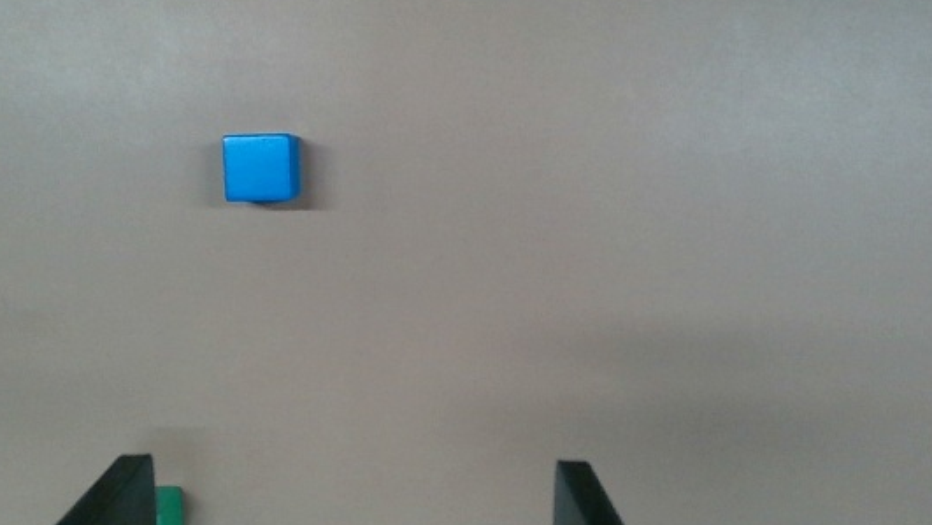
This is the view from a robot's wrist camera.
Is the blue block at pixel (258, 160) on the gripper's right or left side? Left, that's it.
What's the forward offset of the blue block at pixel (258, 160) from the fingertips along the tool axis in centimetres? 35.8 centimeters ahead.
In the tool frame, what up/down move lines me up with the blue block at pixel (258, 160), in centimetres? Move 7.0 centimeters up.
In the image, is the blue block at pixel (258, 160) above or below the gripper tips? In the image, the blue block at pixel (258, 160) is above the gripper tips.
